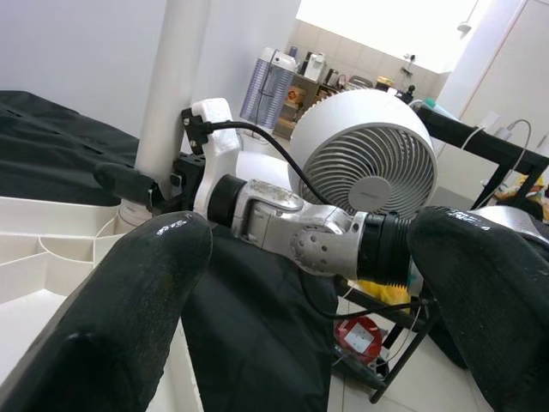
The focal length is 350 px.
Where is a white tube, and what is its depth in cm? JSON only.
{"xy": [185, 16], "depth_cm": 28.4}
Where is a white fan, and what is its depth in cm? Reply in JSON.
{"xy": [363, 146], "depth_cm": 52.9}
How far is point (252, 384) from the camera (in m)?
0.285
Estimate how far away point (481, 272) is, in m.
0.073
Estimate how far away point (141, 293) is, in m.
0.064
